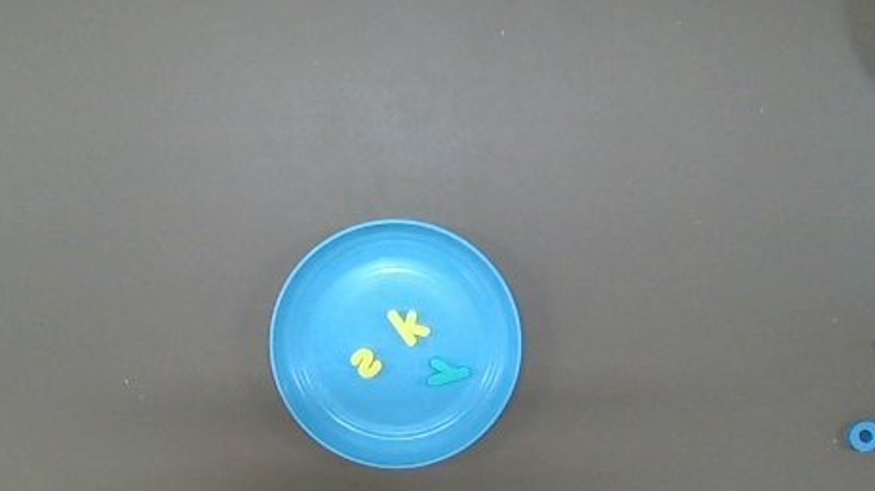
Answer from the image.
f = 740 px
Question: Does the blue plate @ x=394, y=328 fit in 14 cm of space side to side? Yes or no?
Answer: No

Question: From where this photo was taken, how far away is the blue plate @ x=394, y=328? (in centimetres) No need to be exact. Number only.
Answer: 59

